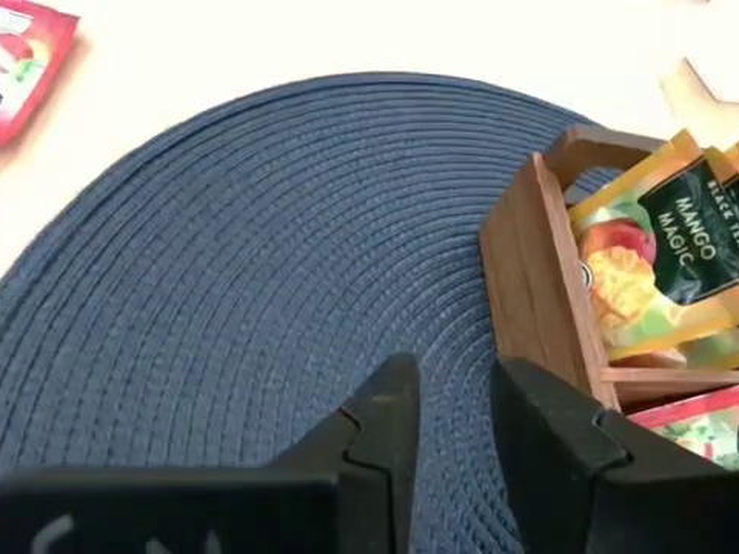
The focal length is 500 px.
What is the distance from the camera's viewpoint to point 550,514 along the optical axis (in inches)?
2.80

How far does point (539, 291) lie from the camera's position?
16.1cm

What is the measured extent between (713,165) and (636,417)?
8.2cm

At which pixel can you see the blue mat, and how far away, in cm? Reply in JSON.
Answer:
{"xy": [220, 277], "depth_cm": 17.8}

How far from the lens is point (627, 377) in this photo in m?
0.14

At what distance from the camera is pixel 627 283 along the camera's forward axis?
154 mm

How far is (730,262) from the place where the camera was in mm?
137

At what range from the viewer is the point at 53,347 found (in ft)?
0.51

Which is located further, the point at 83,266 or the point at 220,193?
the point at 220,193

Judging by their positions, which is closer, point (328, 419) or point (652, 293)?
point (328, 419)

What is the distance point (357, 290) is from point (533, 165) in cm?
7.7

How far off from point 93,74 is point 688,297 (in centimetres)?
23.5

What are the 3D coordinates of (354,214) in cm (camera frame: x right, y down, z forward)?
(-0.6, -2.5, 20.4)

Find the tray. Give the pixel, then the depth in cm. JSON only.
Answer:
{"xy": [535, 268], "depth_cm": 16.5}

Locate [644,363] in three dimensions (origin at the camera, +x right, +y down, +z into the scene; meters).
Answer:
(0.085, 0.027, 0.148)

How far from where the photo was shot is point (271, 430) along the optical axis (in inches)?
6.17

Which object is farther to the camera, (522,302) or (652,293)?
(522,302)

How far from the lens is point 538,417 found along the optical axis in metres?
0.07

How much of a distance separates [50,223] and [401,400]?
5.99 inches
